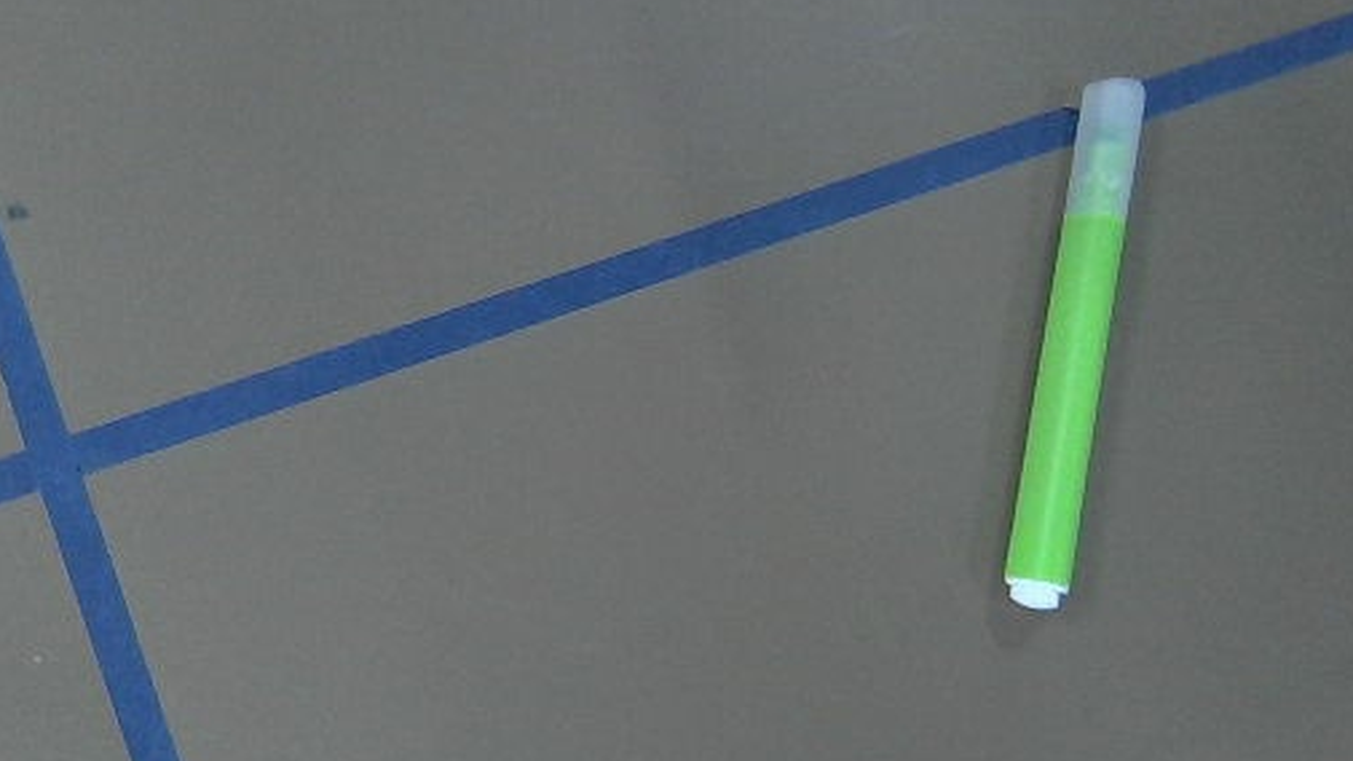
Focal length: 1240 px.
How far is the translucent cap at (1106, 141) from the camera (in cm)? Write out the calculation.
Real span ≈ 3.5 cm
Endpoints: (1097, 211), (1116, 79)
Apparent span = √((1116 − 1097)² + (211 − 79)²) = 133 px
Depth = focal length × real span / apparent span = 1240 × 3.5 / 133 = 32.6 cm
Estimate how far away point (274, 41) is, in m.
0.305
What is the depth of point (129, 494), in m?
0.296
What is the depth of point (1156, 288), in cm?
32.6
